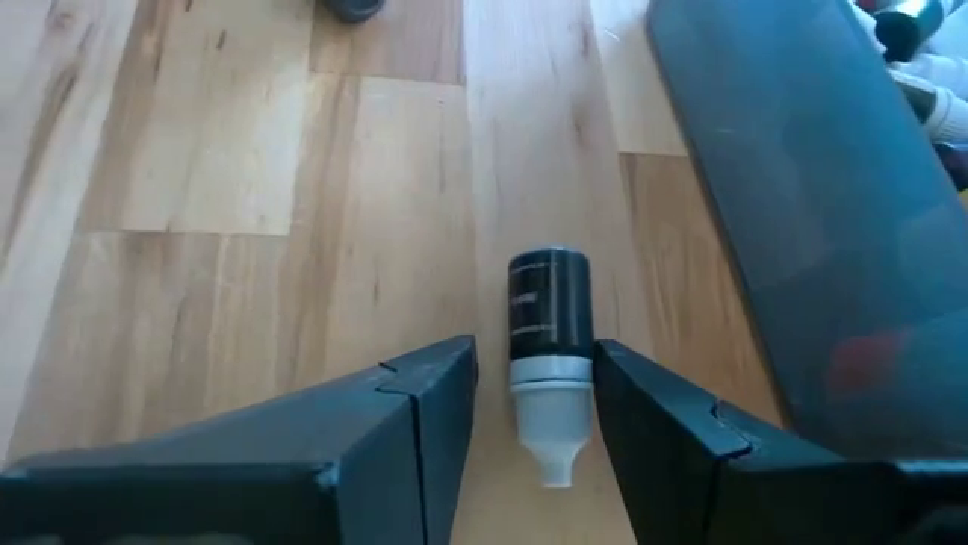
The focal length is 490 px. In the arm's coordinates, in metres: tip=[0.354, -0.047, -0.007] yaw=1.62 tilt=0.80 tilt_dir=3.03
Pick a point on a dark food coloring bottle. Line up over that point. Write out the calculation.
Dark food coloring bottle: at (548, 324)
Spot straight below the gripper: (540, 354)
Offset right in the image ≈ -0.001 m
Offset up in the image ≈ 0.004 m
Image right, in the arm's axes = (cos(yaw), sin(yaw)) = (cos(1.62), sin(1.62)) = (-0.049, 0.999)
Image up, in the arm's axes = (-sin(yaw), cos(yaw)) = (-0.999, -0.049)
Move = offset right * image right + offset up * image up = -0.001 * (-0.049, 0.999) + 0.004 * (-0.999, -0.049) = (-0.004, -0.001) m
Target = tip + move = (0.354, -0.047) + (-0.004, -0.001) = (0.350, -0.048) m
Length of the move = sqrt((-0.004)^2 + (-0.001)^2) = 0.004 m
Already lined up (within 0.02 m)? 0.004 < 0.02, so yes
